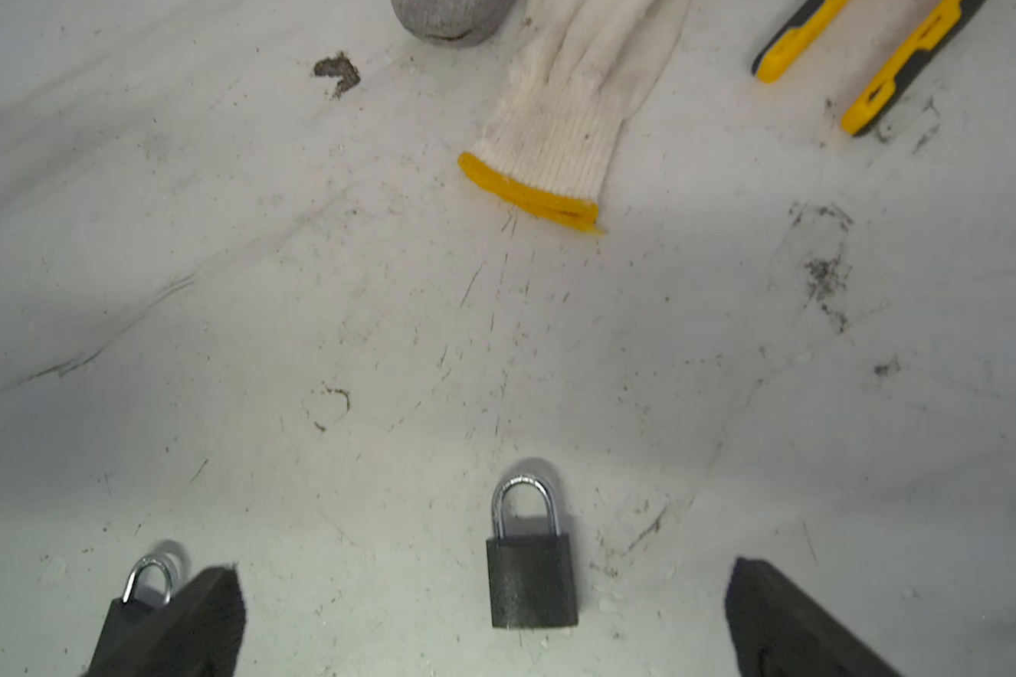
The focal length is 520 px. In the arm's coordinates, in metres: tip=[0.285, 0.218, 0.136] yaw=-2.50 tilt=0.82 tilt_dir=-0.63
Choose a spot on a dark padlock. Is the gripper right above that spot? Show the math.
Dark padlock: at (531, 572)
Going straight down, the gripper lands at: (564, 525)
Error right in the picture ≈ -0.012 m
Error up in the picture ≈ -0.015 m
Picture right, in the arm's axes = (cos(yaw), sin(yaw)) = (cos(-2.50), sin(-2.50)) = (-0.801, -0.598)
Picture up, in the arm's axes = (-sin(yaw), cos(yaw)) = (0.598, -0.801)
Move = error right * picture right + error up * picture up = -0.012 * (-0.801, -0.598) + (-0.015) * (0.598, -0.801) = (0.001, 0.019) m
New position = tip + move = (0.285, 0.218) + (0.001, 0.019) = (0.286, 0.237) m
Length of the move = sqrt(0.001^2 + 0.019^2) = 0.019 m
Lined up (within 0.02 m)? 0.019 < 0.02, so yes
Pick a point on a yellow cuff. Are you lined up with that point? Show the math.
Yellow cuff: at (572, 211)
Going straight down, the gripper lands at: (564, 525)
Error right in the picture ≈ 0.012 m
Error up in the picture ≈ 0.117 m
Picture right, in the arm's axes = (cos(yaw), sin(yaw)) = (cos(-2.50), sin(-2.50)) = (-0.801, -0.598)
Picture up, in the arm's axes = (-sin(yaw), cos(yaw)) = (0.598, -0.801)
Move = error right * picture right + error up * picture up = 0.012 * (-0.801, -0.598) + 0.117 * (0.598, -0.801) = (0.060, -0.101) m
New position = tip + move = (0.285, 0.218) + (0.060, -0.101) = (0.345, 0.117) m
Length of the move = sqrt(0.060^2 + (-0.101)^2) = 0.117 m
Lined up (within 0.02 m)? 0.117 >= 0.02, so no
